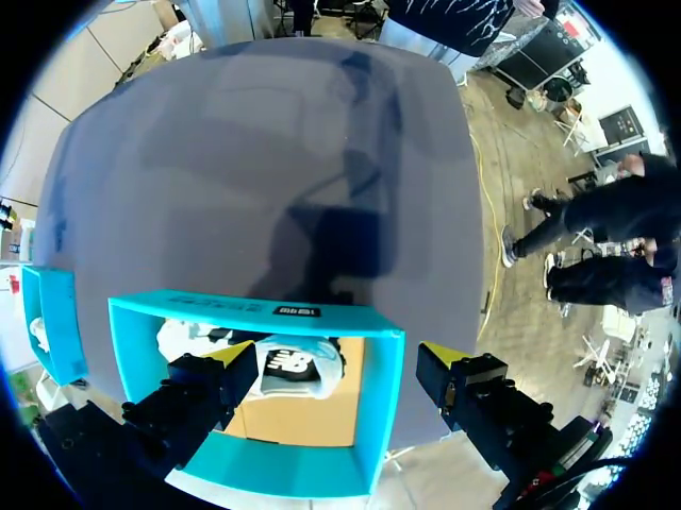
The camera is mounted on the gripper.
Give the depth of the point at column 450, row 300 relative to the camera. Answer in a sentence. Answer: Along the camera's viewing axis, the point at column 450, row 300 is 14.5 inches out.
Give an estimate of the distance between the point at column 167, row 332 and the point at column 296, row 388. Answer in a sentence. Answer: The point at column 296, row 388 lies at a distance from the point at column 167, row 332 of about 8.2 inches.
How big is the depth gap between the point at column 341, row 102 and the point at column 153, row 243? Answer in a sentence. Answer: Seen from the camera, the point at column 341, row 102 lies further off than the point at column 153, row 243 by about 1.9 inches.
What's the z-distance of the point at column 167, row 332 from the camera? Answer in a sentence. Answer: The point at column 167, row 332 sits 9.9 inches from the camera.
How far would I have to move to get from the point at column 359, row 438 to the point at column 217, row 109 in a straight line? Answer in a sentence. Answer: The vector from the point at column 359, row 438 to the point at column 217, row 109 has a length of 26.9 inches.
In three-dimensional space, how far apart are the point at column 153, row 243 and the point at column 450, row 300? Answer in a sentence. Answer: Measured in 3D, the distance from the point at column 153, row 243 to the point at column 450, row 300 is 22.0 inches.
